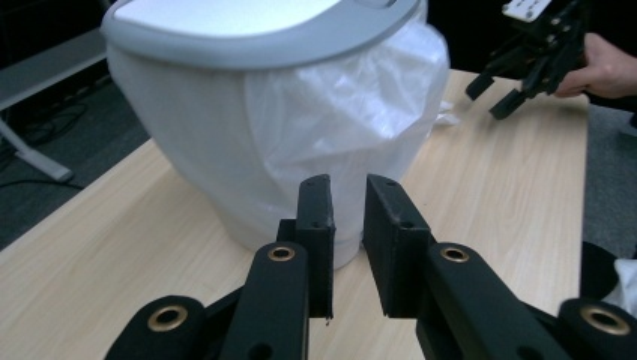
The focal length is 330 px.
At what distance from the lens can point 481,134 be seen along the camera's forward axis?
0.472m

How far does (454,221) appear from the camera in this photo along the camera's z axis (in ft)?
1.235

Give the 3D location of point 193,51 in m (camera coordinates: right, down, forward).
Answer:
(-0.066, -0.067, 0.170)

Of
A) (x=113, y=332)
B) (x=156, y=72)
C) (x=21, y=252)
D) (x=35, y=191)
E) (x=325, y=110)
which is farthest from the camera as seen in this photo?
(x=35, y=191)

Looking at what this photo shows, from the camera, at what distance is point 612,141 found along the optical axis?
132.0cm

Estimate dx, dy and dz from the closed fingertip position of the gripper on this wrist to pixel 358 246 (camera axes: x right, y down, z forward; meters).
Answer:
(0.032, 0.063, 0.232)

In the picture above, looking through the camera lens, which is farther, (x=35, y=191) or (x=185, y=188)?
(x=35, y=191)

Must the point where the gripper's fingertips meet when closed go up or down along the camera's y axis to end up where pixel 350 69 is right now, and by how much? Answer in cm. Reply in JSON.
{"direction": "up", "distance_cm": 6.6}

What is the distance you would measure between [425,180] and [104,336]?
1.306 feet

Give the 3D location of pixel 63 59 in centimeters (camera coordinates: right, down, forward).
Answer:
(-137.1, -65.3, 174.0)

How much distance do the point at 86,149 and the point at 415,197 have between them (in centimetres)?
183.5

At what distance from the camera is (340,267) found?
1.148 ft

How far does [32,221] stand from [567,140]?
1810 millimetres

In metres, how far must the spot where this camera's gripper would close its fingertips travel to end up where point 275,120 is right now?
0.083

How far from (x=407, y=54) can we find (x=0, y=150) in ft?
7.579

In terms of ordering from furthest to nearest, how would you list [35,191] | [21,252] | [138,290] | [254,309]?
1. [35,191]
2. [21,252]
3. [138,290]
4. [254,309]

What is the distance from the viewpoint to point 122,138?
169.9 cm

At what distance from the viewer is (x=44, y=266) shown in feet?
1.273

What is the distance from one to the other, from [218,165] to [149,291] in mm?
213

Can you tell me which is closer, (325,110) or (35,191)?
(325,110)

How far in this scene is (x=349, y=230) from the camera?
266 mm

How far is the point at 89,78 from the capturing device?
2.034 m

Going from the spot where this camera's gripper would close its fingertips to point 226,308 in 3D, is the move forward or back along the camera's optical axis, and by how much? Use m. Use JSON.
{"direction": "back", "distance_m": 0.047}

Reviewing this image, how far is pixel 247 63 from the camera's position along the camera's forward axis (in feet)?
0.538

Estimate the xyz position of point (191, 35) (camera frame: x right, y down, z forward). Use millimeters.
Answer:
(-68, -77, 173)

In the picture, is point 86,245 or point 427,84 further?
point 86,245

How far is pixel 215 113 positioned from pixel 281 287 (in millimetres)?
154
